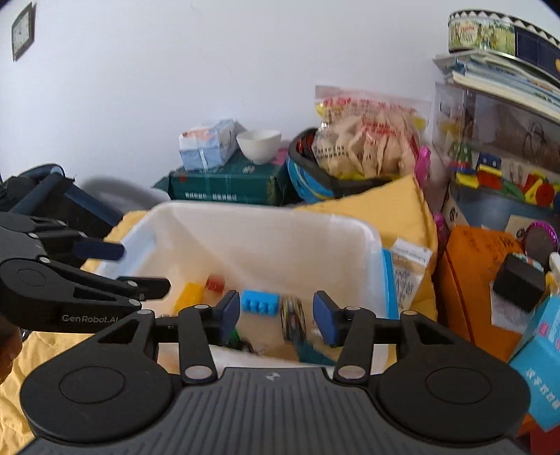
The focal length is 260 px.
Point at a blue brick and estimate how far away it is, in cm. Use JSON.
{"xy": [261, 302], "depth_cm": 32.6}
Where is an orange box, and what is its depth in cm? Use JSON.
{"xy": [472, 266], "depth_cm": 27.5}
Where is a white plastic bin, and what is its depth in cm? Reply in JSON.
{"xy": [244, 209], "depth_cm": 29.5}
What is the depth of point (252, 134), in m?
0.59
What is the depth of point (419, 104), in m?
0.49
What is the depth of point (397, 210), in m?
0.36
